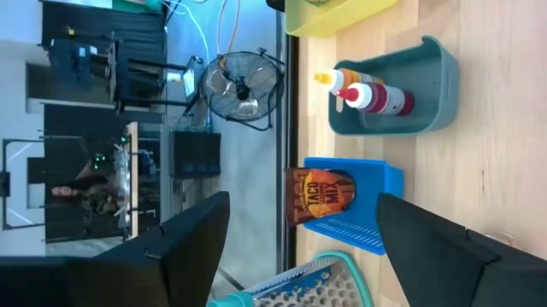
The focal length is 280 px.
Query: What 3D move, in the hand's own frame, puts the fingertips on the grey tray located at (432, 85)?
Result: 17.7 cm right; 2.3 cm up; 24.5 cm forward
Query: Looking at the wrist camera feed, what's the up/down separation between the red sauce bottle and the gripper's pointing line?
Result: 1.1 cm up
Query: Tool frame: the blue tray located at (359, 205)'s up/down offset from the tool axis?
Result: 15.9 cm down
Query: Looking down the gripper's axis, how far ahead of the tips is the blue tray located at (359, 205)?
Result: Around 27.6 cm
Query: Could you tell me how far to the left or right the blue tray located at (359, 205) is from the fingers?
Result: 11.6 cm right
Query: Is the brown Taco Mix packet leftwards compared to the claw? Reply YES or NO.
Result: NO
Query: What's the forward offset of the brown Taco Mix packet from the fingertips along the tool axis?
Result: Around 26.1 cm
Query: How far should I advance the hand so its fingertips are level with the red sauce bottle?
Result: Around 22.0 cm
